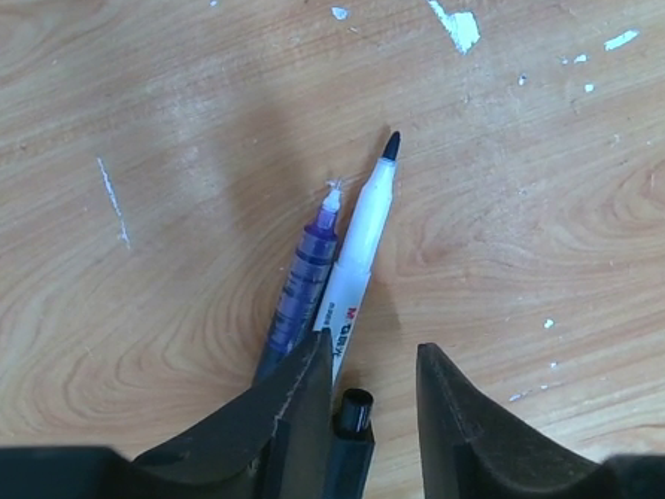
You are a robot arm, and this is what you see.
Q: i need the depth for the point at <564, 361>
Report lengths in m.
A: 0.171 m.
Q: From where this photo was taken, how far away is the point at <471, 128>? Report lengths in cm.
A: 14.7 cm.
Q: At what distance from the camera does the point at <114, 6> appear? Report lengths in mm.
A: 134 mm.
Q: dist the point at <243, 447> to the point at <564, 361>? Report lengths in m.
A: 0.124 m.
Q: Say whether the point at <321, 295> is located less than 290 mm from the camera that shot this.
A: Yes.
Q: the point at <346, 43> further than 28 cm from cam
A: No.
